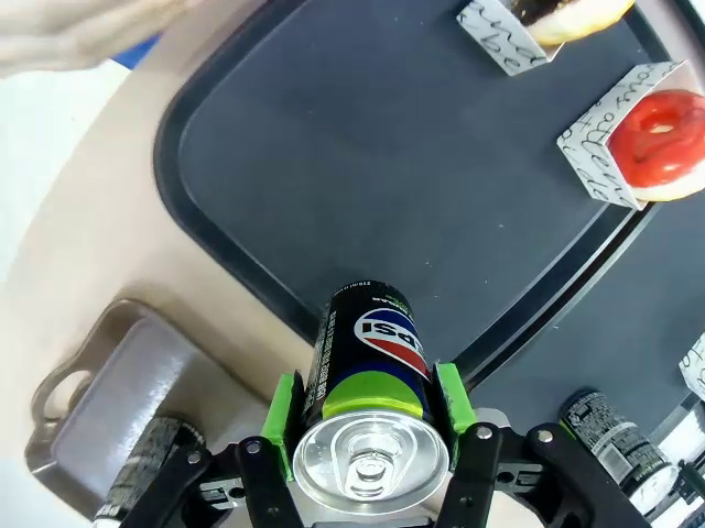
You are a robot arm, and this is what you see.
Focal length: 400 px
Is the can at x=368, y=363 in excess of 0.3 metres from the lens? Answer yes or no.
no
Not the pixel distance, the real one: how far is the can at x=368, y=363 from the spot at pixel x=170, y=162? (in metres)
0.183 metres
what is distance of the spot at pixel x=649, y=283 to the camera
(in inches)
10.6 inches
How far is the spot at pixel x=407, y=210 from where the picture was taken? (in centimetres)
24.3 centimetres
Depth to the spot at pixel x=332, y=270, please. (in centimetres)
25.1 centimetres
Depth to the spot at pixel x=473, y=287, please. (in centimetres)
26.0 centimetres
